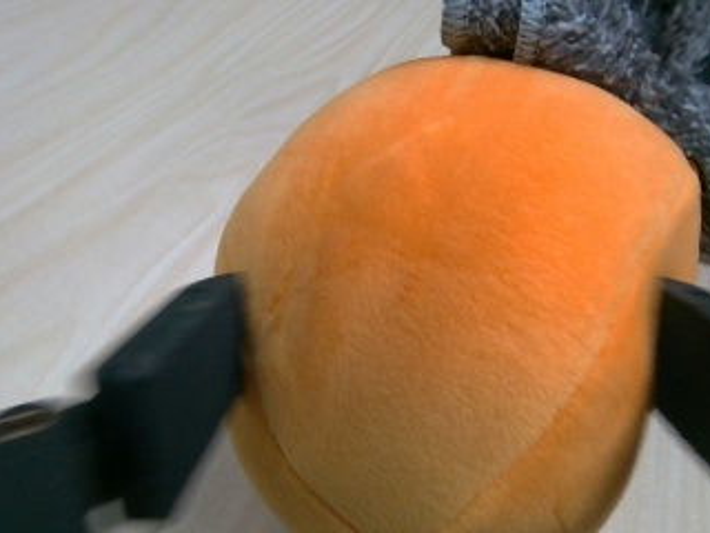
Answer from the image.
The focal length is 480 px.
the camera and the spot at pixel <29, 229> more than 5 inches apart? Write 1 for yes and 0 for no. 1
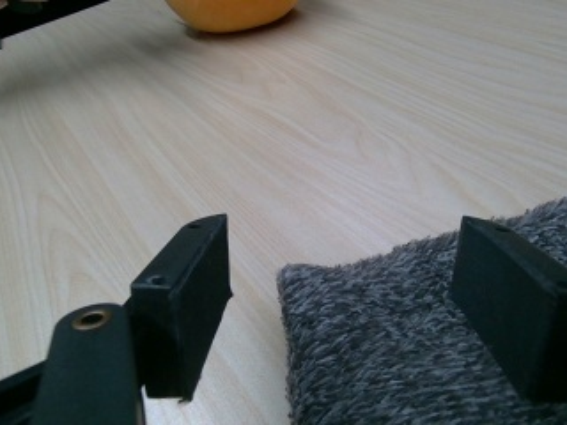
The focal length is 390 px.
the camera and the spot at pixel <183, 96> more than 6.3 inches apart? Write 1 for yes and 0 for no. 1
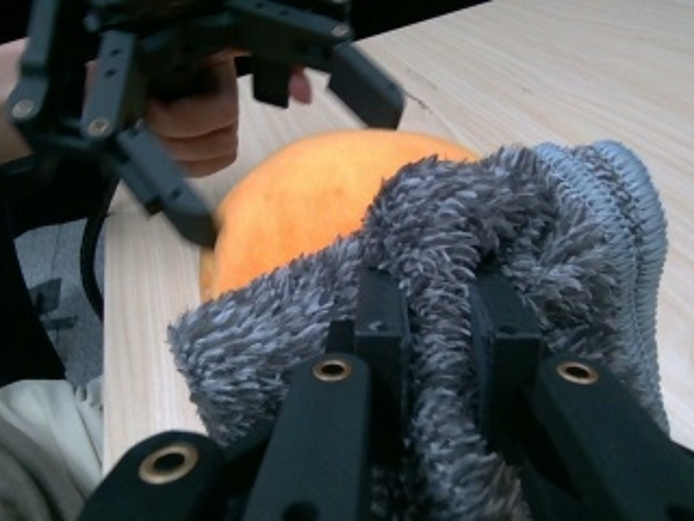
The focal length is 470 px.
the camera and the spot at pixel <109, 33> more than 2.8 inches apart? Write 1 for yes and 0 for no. 1
